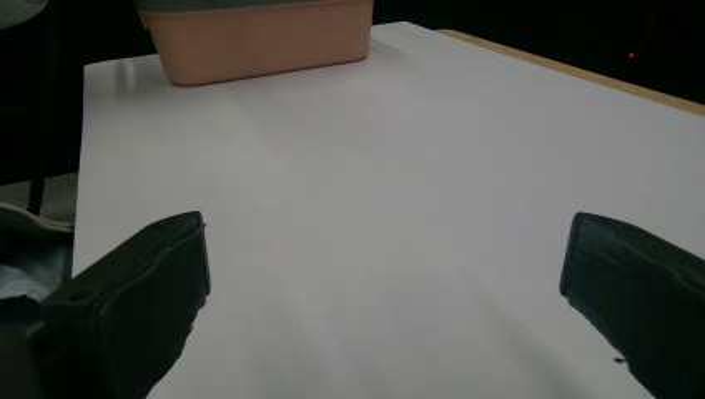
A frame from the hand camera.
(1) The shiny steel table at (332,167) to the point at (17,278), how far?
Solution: I can't answer that: there isn't a shiny steel table in the photo.
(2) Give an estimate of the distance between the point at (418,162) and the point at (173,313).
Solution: Going straight from the point at (418,162) to the point at (173,313) covers 209 mm.
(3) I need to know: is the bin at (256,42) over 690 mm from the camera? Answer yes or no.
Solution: No
